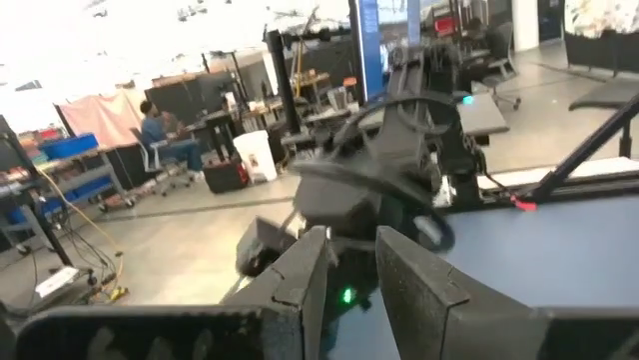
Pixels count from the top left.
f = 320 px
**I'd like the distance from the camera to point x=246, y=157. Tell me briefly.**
Looking through the camera, point x=246, y=157 is about 424 cm away.

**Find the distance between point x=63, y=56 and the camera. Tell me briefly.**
Point x=63, y=56 appears at a camera distance of 431 cm.

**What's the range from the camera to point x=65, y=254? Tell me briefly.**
From where the picture was taken, point x=65, y=254 is about 303 cm away.

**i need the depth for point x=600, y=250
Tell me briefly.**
The camera is separated from point x=600, y=250 by 49 cm.

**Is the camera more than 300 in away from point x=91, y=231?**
nope

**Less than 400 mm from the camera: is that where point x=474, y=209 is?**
nope

